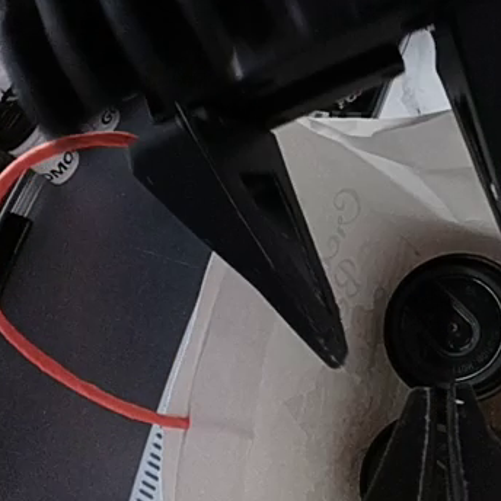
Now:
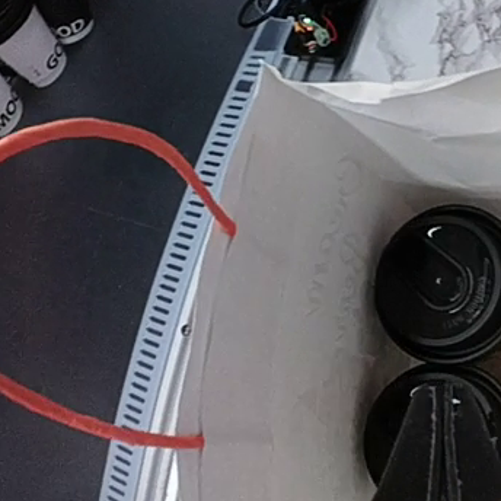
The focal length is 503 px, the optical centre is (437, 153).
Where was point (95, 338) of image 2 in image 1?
[134, 363]
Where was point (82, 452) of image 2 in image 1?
[113, 466]
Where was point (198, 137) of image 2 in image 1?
hidden
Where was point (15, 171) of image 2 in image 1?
[70, 213]
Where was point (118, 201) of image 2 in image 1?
[163, 242]
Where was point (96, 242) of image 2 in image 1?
[141, 278]
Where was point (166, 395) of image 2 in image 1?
hidden
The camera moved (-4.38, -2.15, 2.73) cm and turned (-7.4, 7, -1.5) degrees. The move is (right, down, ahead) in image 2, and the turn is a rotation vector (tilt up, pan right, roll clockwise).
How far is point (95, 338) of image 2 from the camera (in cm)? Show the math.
Same point in image 1: (134, 363)
Lens distortion: too large to triangulate
Depth by eye: about 38.0 cm
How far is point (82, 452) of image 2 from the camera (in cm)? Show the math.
Same point in image 1: (113, 466)
Lens distortion: too large to triangulate
Depth by eye: about 32.8 cm
